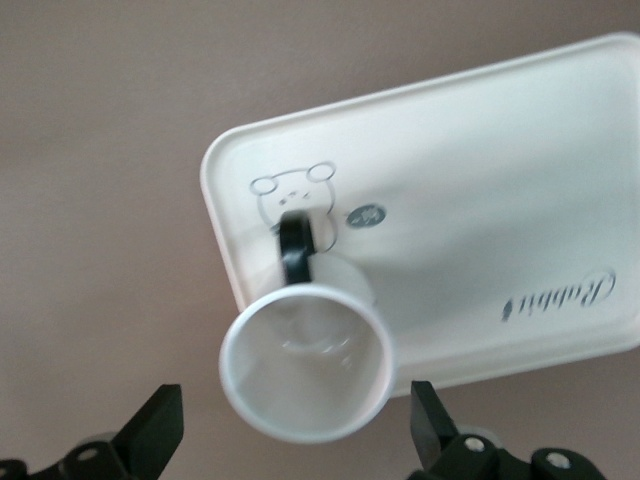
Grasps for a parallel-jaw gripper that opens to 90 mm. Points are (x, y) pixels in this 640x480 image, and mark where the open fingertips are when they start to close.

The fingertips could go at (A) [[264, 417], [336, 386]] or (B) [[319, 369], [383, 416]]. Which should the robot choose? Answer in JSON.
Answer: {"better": "B", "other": "finger_hits_object"}

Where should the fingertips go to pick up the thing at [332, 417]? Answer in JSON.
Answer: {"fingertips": [[267, 257], [401, 320]]}

